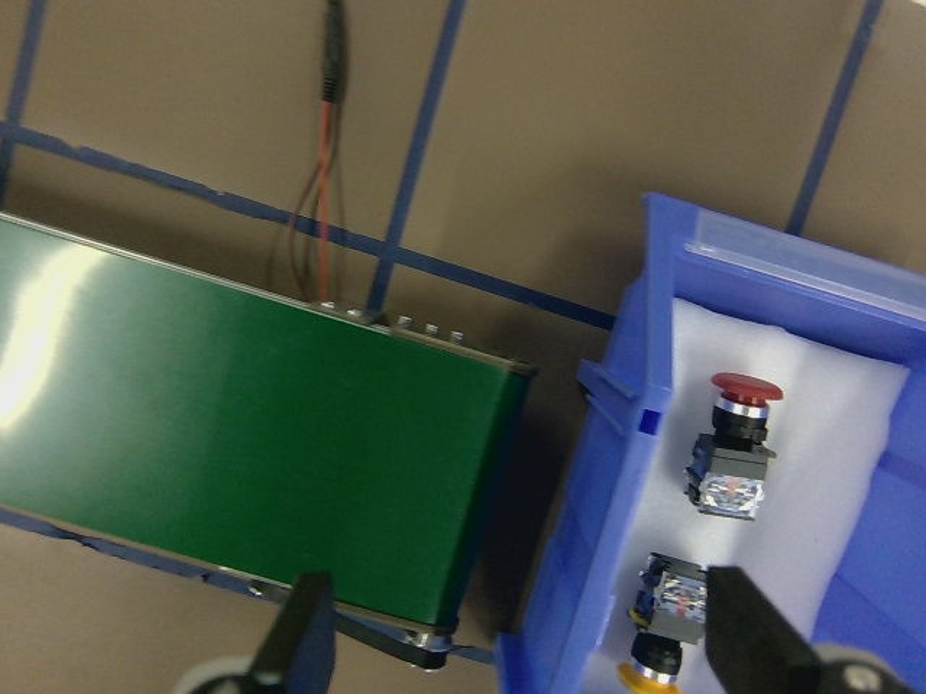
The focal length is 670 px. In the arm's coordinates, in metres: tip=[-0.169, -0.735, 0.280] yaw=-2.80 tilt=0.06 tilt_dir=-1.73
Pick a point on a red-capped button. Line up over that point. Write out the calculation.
Red-capped button: pixel (738, 441)
Going straight down, the gripper lands at: (479, 432)
Gap right in the picture ≈ 0.146 m
Gap up in the picture ≈ -0.013 m
Picture right, in the arm's axes = (cos(yaw), sin(yaw)) = (cos(-2.80), sin(-2.80)) = (-0.942, -0.335)
Picture up, in the arm's axes = (-sin(yaw), cos(yaw)) = (0.335, -0.942)
Move = gap right · picture right + gap up · picture up = 0.146 · (-0.942, -0.335) + (-0.013) · (0.335, -0.942) = (-0.142, -0.037) m
New position = tip + move = (-0.169, -0.735) + (-0.142, -0.037) = (-0.311, -0.772) m
Length of the move = √((-0.142)² + (-0.037)²) = 0.147 m
Already lined up (within 0.02 m)? 0.147 ≥ 0.02, so no
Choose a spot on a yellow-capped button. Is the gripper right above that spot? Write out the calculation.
Yellow-capped button: pixel (664, 619)
Going straight down, the gripper lands at: (479, 432)
Gap right in the picture ≈ 0.105 m
Gap up in the picture ≈ -0.116 m
Picture right, in the arm's axes = (cos(yaw), sin(yaw)) = (cos(-2.80), sin(-2.80)) = (-0.942, -0.335)
Picture up, in the arm's axes = (-sin(yaw), cos(yaw)) = (0.335, -0.942)
Move = gap right · picture right + gap up · picture up = 0.105 · (-0.942, -0.335) + (-0.116) · (0.335, -0.942) = (-0.138, 0.074) m
New position = tip + move = (-0.169, -0.735) + (-0.138, 0.074) = (-0.307, -0.661) m
Length of the move = √((-0.138)² + 0.074²) = 0.157 m
Lined up (within 0.02 m)? 0.157 ≥ 0.02, so no
